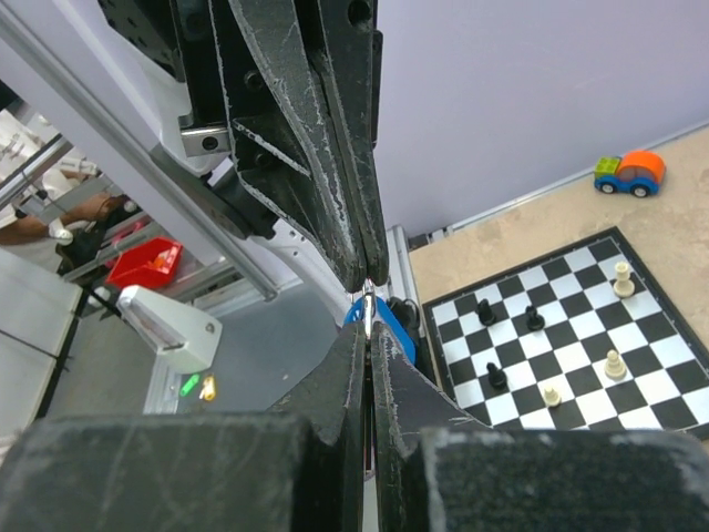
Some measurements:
The spot at pixel x=218, y=32 — depth?
~157 mm.

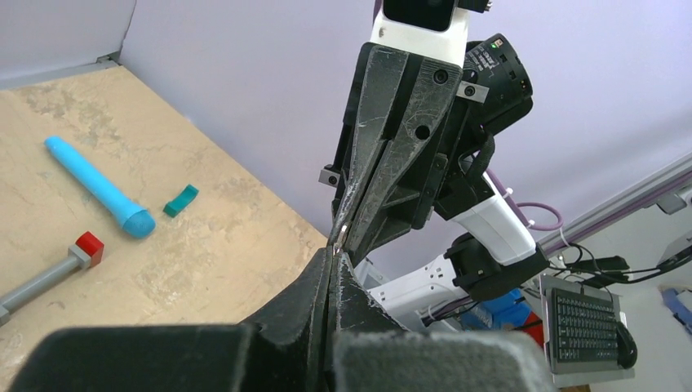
The spot at pixel x=365, y=24 — depth?
~676 mm.

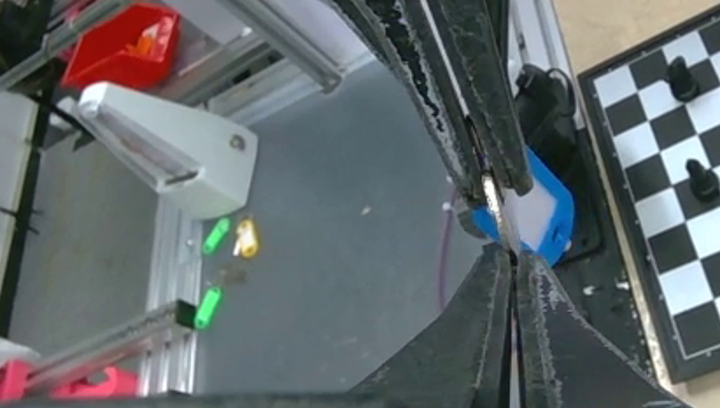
The spot at pixel x=372, y=193 — depth?
~846 mm.

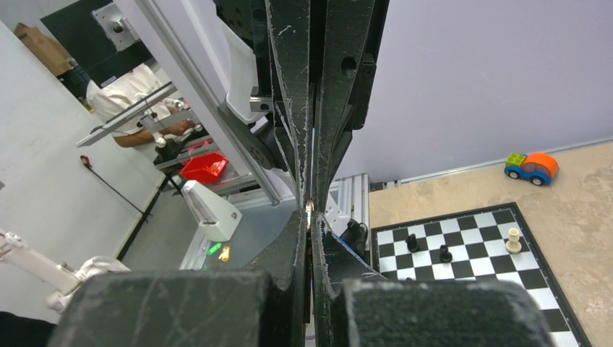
The spot at pixel x=105, y=108 — depth?
~1555 mm.

